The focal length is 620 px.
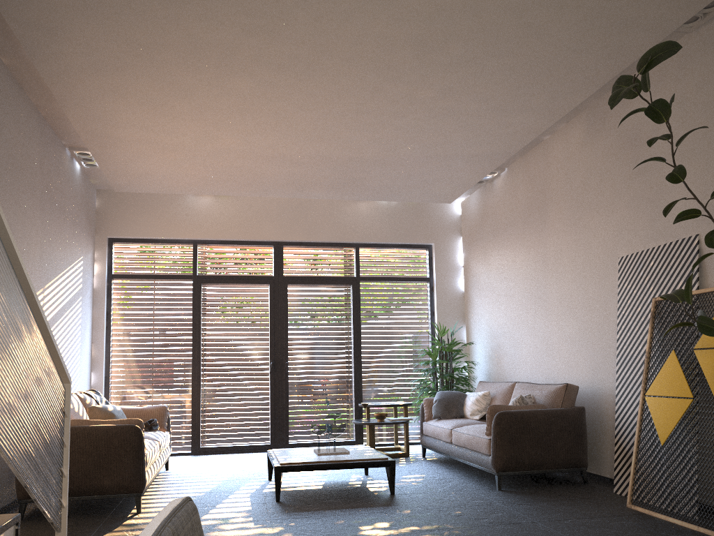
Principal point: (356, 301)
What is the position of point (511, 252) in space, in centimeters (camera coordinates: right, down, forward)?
(190, -60, 759)

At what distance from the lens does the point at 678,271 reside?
4.70 meters

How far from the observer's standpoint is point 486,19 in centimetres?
419

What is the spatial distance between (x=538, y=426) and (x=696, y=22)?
3.40 m

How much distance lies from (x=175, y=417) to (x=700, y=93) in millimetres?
6932

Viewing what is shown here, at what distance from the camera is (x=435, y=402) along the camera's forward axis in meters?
7.33

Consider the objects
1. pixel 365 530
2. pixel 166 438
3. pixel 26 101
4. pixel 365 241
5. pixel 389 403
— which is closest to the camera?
pixel 365 530

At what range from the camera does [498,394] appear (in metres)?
6.90

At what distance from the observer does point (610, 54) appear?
4692 millimetres

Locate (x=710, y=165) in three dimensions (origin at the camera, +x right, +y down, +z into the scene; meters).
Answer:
(2.54, -0.98, 4.43)

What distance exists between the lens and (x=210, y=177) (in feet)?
24.4

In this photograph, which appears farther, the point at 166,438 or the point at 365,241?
the point at 365,241

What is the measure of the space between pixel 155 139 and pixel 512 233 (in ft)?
13.9

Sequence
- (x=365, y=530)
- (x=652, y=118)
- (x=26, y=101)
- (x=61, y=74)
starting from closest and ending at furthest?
(x=652, y=118) → (x=365, y=530) → (x=61, y=74) → (x=26, y=101)

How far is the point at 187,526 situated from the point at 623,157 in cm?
555

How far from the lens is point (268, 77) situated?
496cm

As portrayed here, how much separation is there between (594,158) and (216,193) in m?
4.69

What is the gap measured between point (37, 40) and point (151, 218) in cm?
410

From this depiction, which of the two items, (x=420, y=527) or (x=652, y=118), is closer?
(x=652, y=118)

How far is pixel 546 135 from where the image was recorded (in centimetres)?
667

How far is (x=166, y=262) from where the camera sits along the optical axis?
8486 mm

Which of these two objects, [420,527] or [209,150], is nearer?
[420,527]

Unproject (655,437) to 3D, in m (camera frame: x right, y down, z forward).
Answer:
(2.21, 1.00, 4.56)
